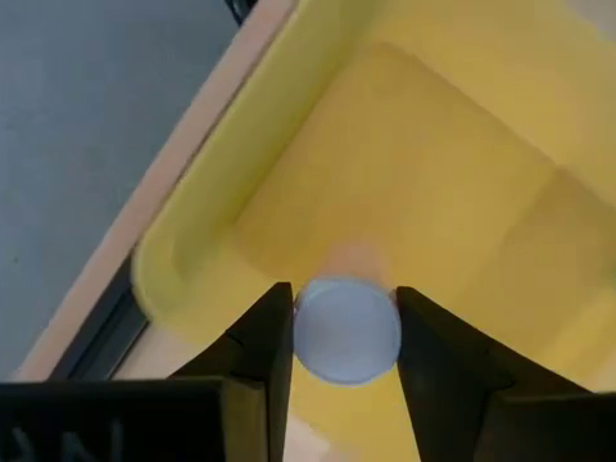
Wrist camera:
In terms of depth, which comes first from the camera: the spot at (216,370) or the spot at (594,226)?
the spot at (216,370)
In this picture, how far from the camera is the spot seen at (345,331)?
9 cm
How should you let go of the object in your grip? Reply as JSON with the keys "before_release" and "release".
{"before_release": "lower it gently until it is supported", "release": "open the fingers slowly so it does not drop or roll"}
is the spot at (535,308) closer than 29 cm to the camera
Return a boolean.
true
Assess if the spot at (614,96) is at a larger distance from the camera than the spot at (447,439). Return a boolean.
true
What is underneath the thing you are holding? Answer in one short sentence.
A yellow bin is underneath the round white-topped object.
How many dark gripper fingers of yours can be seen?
Two fingers
